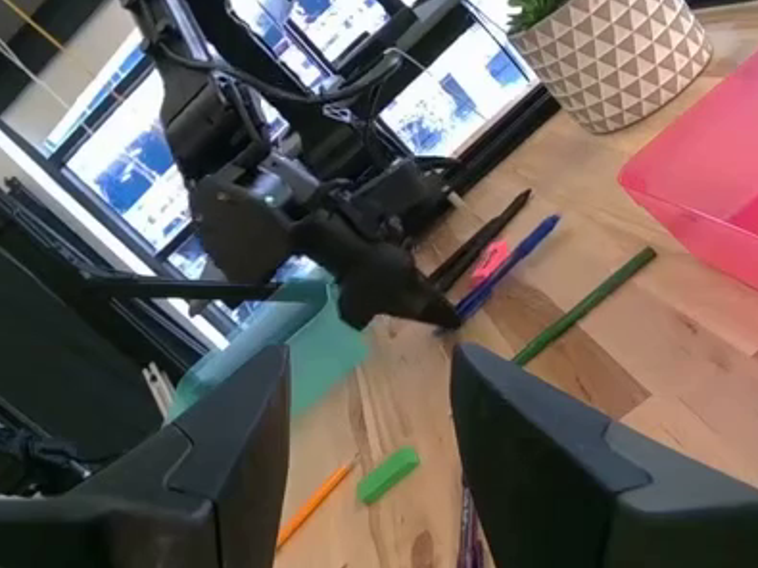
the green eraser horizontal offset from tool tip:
right: 4.4 cm
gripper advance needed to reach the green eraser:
26.0 cm
